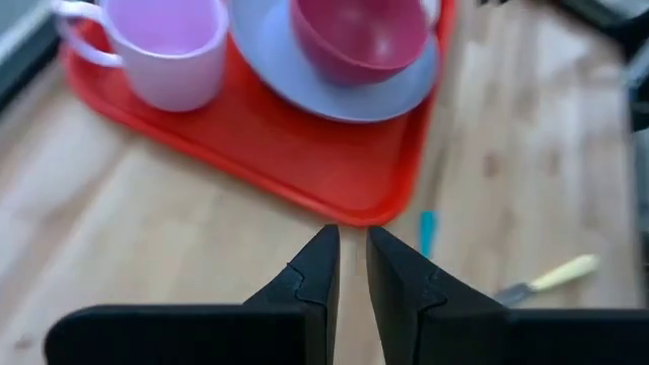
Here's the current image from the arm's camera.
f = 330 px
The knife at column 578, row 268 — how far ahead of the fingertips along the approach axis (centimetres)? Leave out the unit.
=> 23.8
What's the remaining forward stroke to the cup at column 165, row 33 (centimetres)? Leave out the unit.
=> 22.4
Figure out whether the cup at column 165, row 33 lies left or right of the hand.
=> left
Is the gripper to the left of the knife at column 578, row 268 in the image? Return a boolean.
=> True
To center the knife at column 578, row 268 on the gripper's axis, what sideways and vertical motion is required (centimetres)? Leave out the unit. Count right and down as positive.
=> [29.1, 17.1]
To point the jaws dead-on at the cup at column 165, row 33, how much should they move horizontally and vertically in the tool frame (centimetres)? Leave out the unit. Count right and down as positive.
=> [-15.5, -8.4]
